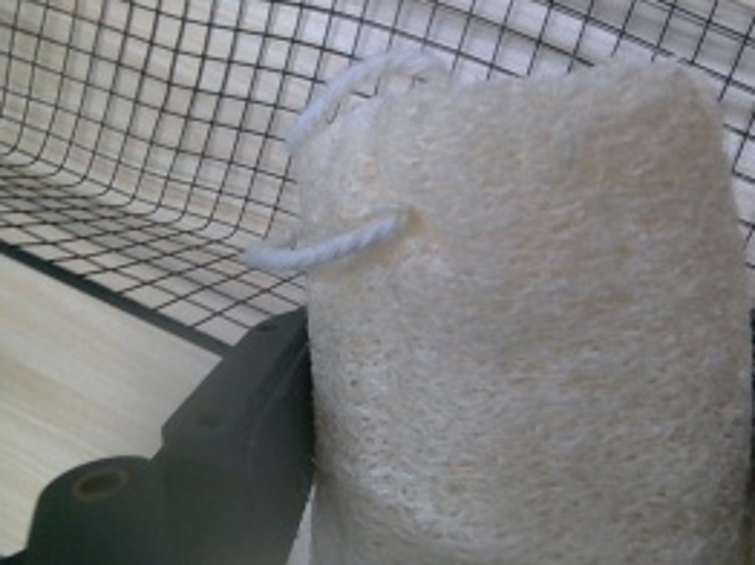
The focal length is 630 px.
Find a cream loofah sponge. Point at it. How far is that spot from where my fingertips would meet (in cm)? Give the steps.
Where the fingertips would meet: at (518, 347), depth ≈ 11.2 cm
Cream loofah sponge: at (537, 367), depth ≈ 7.2 cm
Forward = object depth - fingertip depth = 7.2 - 11.2 = -4.0 cm
Right of the fingertips ≈ -0.1 cm
Down from the fingertips ≈ 0.0 cm
Distance = sqrt(forward^2 + right^2 + down^2) = sqrt((-4.0)^2 + (-0.1)^2 + 0.0^2) = 4.0 cm
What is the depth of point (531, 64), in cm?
21.6
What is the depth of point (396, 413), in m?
0.074
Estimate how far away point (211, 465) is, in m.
0.065
